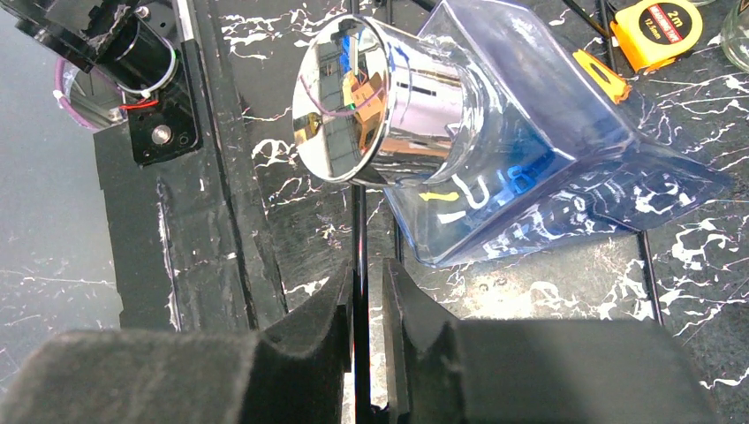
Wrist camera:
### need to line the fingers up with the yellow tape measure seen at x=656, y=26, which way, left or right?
right

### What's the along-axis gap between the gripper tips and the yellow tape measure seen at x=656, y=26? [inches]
around 9.3 inches

